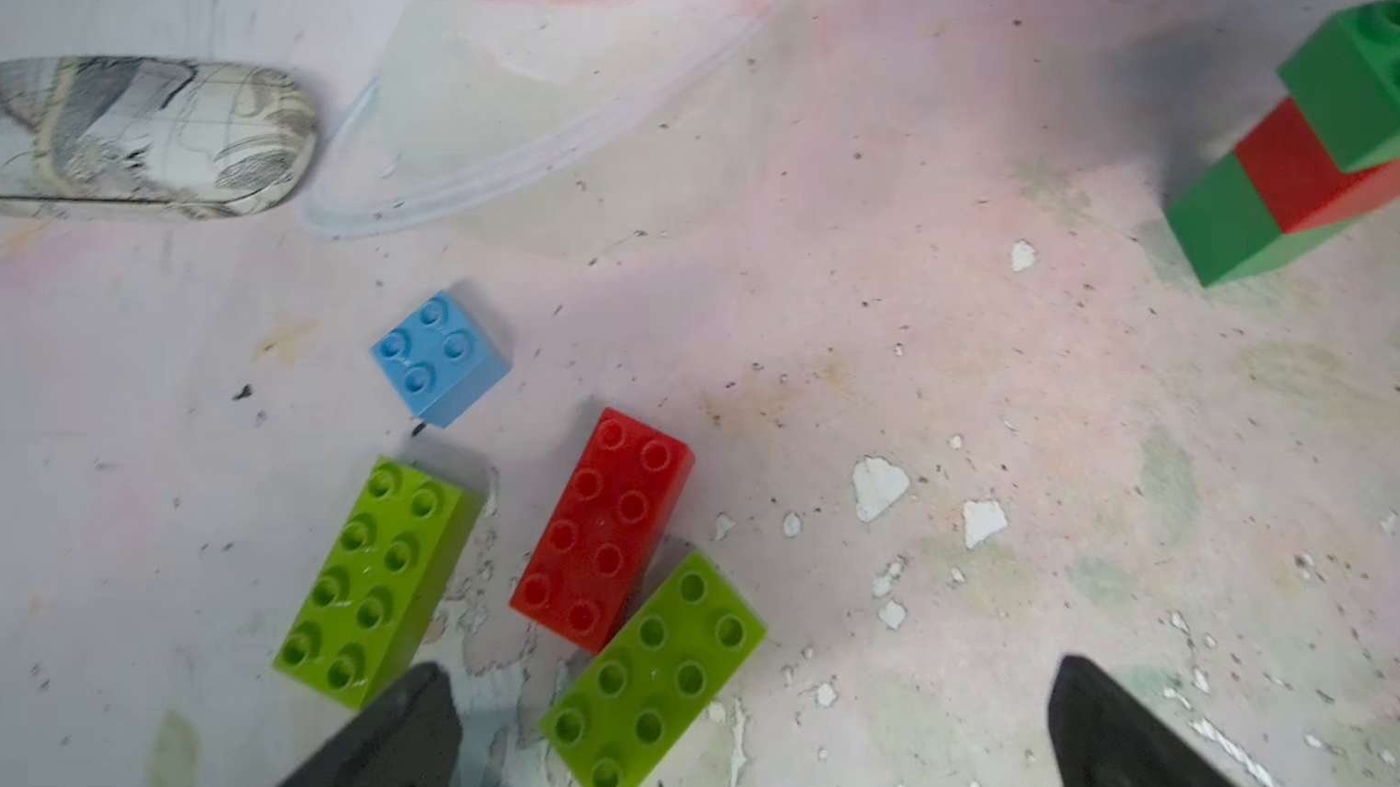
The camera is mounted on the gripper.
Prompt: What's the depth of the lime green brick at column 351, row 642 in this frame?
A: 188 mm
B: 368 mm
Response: A

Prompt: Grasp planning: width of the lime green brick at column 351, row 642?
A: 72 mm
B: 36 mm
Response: B

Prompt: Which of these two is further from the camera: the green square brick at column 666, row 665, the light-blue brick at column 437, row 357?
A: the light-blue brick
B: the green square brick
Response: A

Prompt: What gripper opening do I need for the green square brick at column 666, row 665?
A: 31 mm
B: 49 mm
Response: A

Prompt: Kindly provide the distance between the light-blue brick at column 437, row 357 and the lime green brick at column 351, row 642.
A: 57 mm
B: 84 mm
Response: B

